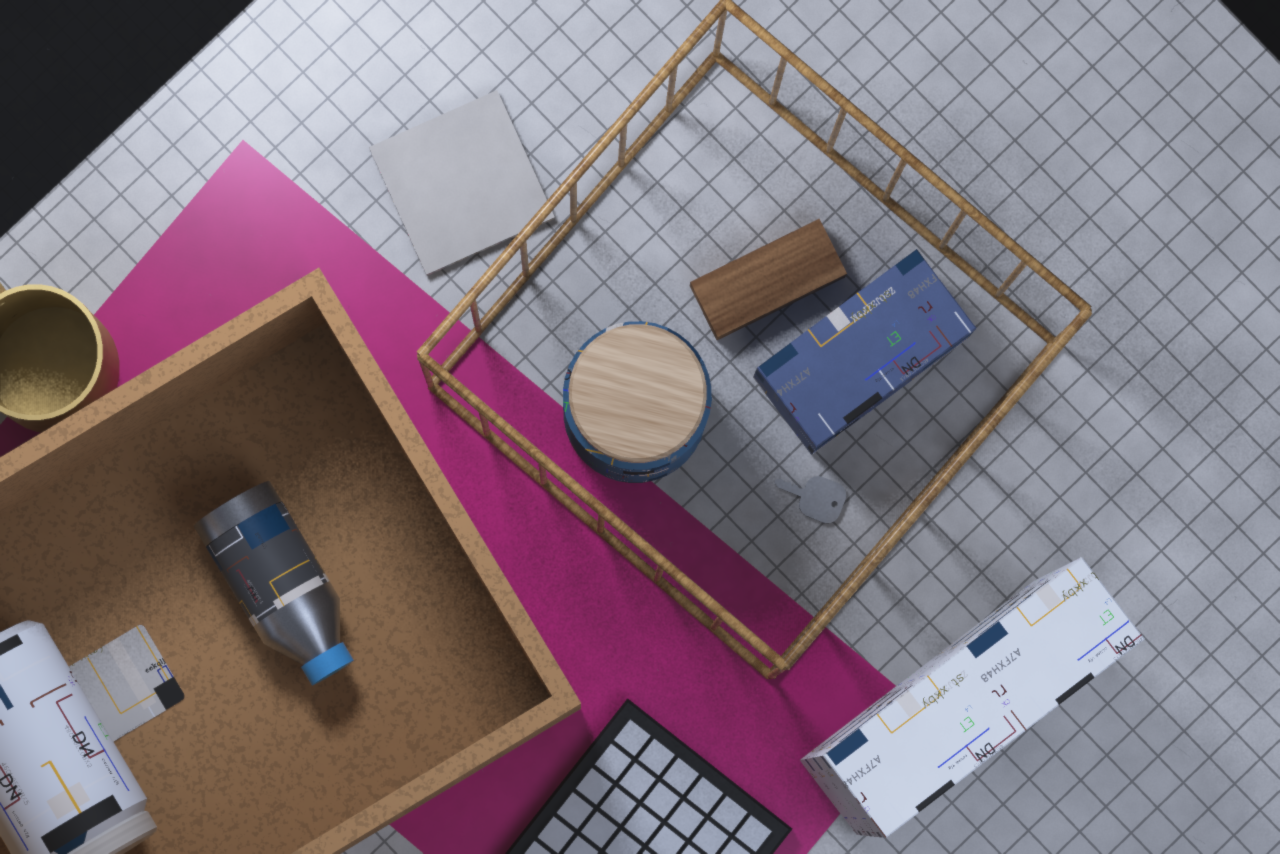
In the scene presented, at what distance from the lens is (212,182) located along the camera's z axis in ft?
10.408

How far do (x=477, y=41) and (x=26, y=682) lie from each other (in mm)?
492

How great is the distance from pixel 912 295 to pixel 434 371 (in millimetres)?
327

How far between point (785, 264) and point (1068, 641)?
0.394m

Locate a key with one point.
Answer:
[817, 498]

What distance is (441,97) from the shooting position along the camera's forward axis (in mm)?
3179

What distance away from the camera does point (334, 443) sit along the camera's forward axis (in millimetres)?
3158

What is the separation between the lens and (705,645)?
10.350 feet

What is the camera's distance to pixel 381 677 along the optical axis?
314.8cm

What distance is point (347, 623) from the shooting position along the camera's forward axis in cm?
315.0

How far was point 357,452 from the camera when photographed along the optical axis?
315.8cm

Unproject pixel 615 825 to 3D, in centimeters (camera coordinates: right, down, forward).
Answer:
(-1.5, 24.6, 313.2)

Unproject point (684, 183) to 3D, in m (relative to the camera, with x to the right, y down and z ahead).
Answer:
(0.028, -0.152, 3.177)

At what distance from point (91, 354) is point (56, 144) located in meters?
0.648

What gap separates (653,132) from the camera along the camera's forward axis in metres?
3.172

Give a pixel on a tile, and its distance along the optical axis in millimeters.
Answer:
(460, 182), 3166 millimeters
